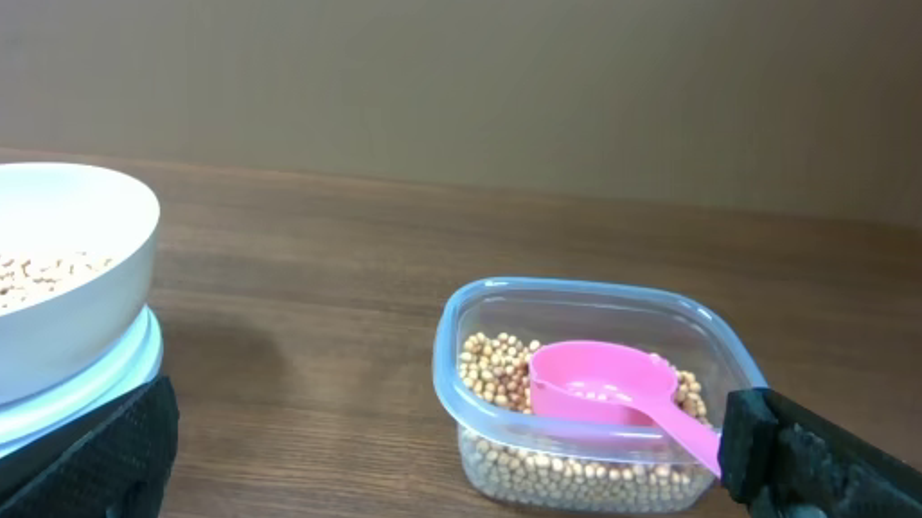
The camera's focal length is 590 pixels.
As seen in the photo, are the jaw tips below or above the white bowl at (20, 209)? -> below
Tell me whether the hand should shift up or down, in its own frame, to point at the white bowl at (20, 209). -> down
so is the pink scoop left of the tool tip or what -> nope
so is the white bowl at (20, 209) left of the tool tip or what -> yep
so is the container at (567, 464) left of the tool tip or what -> nope
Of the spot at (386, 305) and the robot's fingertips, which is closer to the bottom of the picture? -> the robot's fingertips
